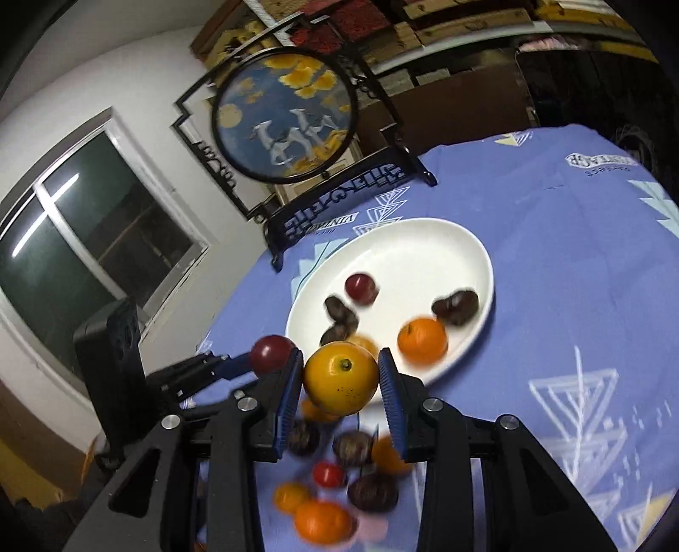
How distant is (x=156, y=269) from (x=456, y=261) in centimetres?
144.3

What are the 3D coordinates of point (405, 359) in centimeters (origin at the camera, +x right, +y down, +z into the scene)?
(5.8, 6.3, 22.5)

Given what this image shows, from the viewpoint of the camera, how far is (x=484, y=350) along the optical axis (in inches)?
8.38

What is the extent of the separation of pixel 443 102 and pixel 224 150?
0.954m

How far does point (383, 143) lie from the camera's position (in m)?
1.110

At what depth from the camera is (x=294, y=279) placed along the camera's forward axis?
1.611ft

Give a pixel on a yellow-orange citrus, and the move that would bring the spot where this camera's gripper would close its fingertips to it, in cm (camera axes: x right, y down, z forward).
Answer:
[341,378], offset (-0.1, 0.0, -2.5)

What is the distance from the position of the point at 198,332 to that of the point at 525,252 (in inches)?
56.01

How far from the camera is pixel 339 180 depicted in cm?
53.0

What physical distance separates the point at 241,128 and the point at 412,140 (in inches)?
35.65

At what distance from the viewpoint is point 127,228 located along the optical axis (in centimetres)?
102.9

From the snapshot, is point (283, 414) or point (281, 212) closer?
point (283, 414)

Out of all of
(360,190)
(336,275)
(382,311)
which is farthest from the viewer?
(360,190)

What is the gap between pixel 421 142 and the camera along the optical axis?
1.052 meters

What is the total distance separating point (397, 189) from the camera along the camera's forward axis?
54.2 centimetres

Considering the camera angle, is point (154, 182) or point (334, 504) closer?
point (334, 504)

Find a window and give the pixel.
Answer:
(85, 237)

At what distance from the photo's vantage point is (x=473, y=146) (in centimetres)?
50.0

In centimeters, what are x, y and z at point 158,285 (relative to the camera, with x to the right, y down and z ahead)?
(-98.8, -1.7, 116.5)
